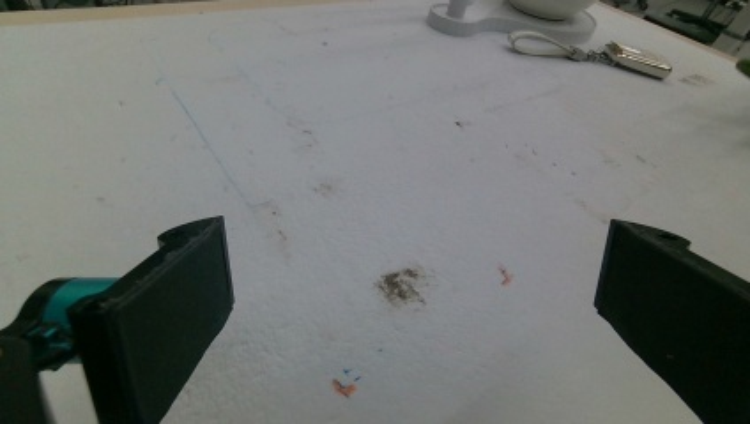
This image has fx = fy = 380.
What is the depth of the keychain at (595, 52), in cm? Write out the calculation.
Actual size ≈ 17.9 cm
Edge pixels: (508, 37), (670, 66)
Size in pixels = √((670 − 508)² + (66 − 37)²) = 165 px
Depth = focal length × actual size ÷ size in pixels = 380 × 17.9 ÷ 165 = 41.2 cm
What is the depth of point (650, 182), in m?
0.27
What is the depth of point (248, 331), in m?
0.15
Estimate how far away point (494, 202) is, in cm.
23.3
